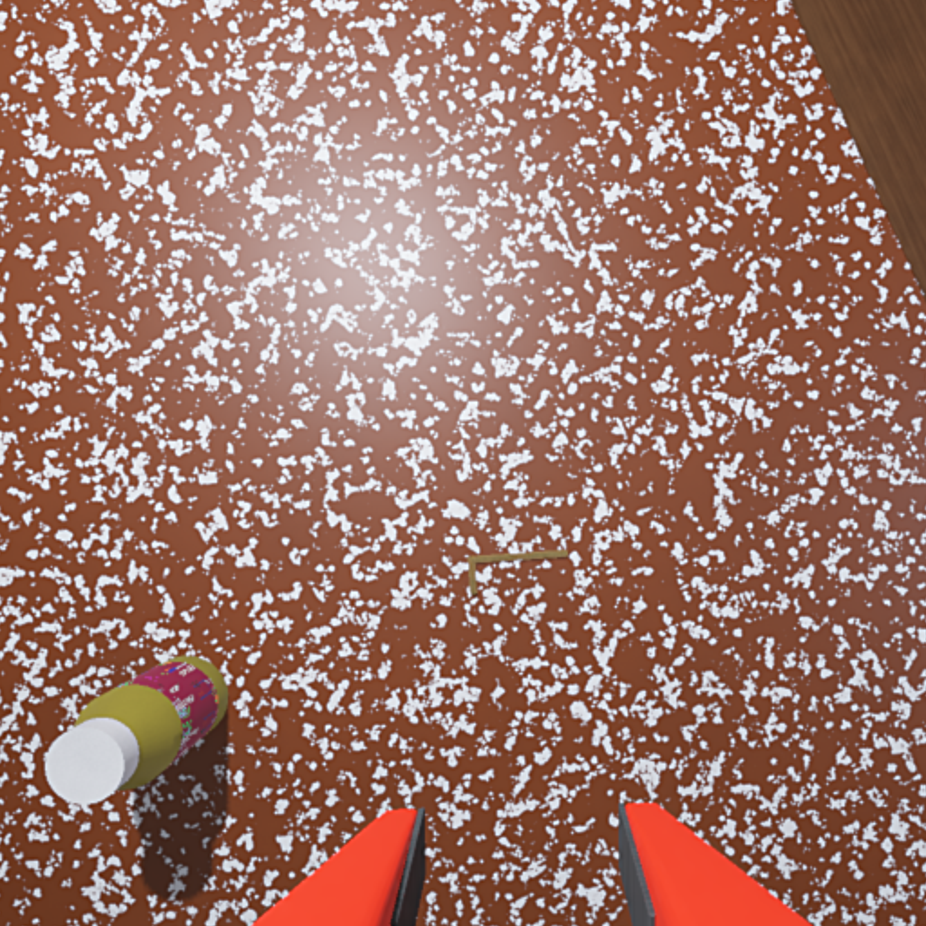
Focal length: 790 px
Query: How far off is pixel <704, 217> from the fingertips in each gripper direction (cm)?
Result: About 10.1 cm right, 17.8 cm up and 30.8 cm forward.
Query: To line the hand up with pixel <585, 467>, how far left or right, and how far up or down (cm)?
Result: Shift 3.6 cm right and 4.5 cm up.
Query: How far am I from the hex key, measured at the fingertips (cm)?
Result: The gap is 28.8 cm.
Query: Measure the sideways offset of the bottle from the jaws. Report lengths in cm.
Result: That's 15.8 cm left.
